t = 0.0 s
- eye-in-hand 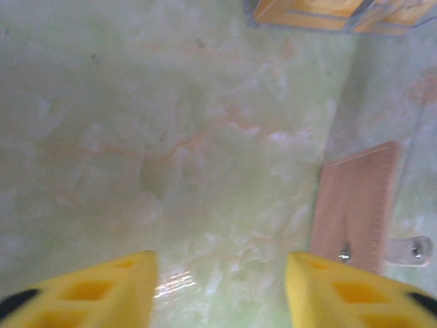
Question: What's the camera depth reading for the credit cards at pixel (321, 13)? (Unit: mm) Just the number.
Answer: 172

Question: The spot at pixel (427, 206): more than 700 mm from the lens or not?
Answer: No.

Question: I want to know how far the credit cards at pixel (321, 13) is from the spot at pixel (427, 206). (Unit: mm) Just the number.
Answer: 247

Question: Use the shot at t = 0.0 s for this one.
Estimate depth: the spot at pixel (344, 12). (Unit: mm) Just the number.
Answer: 181

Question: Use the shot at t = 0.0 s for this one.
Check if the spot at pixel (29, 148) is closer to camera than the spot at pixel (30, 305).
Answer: No.

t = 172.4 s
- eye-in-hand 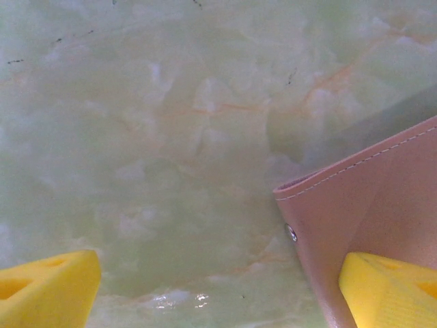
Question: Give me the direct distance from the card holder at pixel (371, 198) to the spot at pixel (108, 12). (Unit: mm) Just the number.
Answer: 110

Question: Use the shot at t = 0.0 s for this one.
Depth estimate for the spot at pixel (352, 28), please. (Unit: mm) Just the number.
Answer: 205

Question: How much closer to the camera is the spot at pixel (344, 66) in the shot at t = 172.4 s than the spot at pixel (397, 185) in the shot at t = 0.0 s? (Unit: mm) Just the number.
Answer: 159

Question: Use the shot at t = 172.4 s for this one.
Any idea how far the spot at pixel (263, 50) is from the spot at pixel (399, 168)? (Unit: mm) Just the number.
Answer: 61

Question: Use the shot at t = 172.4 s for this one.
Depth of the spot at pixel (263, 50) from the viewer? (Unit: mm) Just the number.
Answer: 95

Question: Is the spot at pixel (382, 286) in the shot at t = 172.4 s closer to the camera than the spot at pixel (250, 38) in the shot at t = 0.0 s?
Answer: Yes.

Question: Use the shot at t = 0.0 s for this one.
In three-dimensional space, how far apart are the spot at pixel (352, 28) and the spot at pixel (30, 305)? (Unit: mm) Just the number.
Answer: 246

